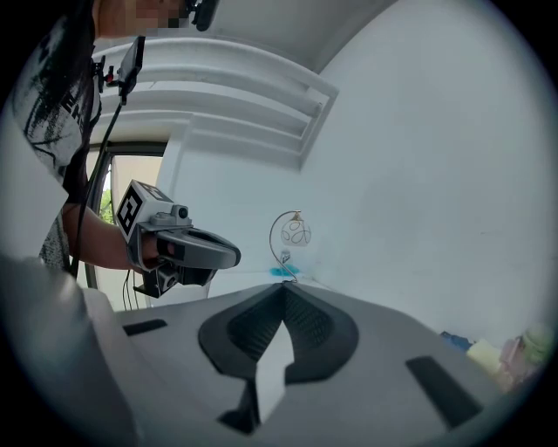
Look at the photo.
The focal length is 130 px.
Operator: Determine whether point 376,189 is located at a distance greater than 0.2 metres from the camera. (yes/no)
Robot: Yes
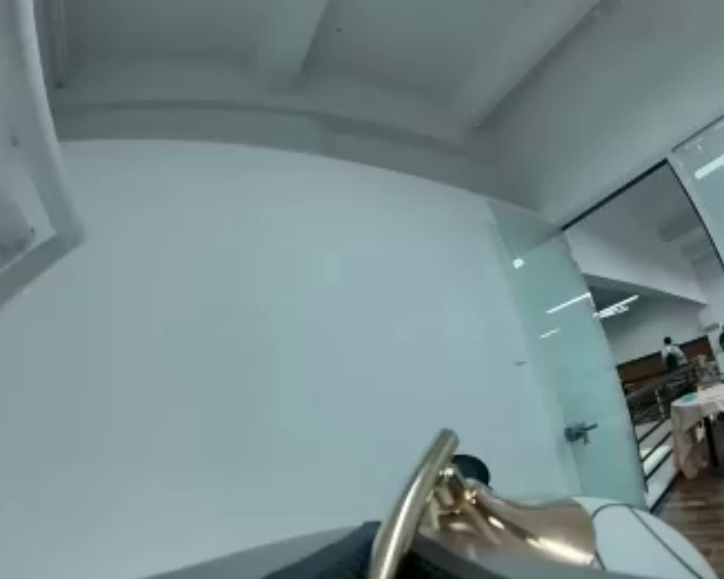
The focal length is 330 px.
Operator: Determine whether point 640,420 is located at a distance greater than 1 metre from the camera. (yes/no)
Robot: Yes
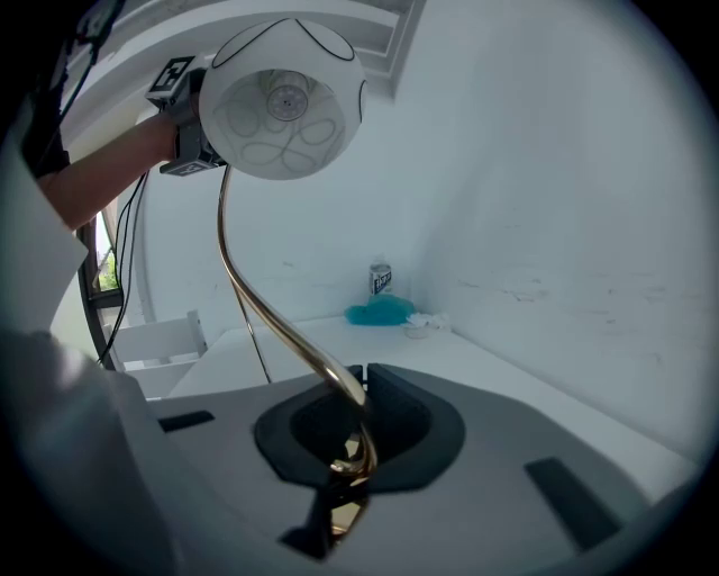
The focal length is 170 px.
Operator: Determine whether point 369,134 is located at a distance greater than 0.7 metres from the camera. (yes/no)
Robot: No
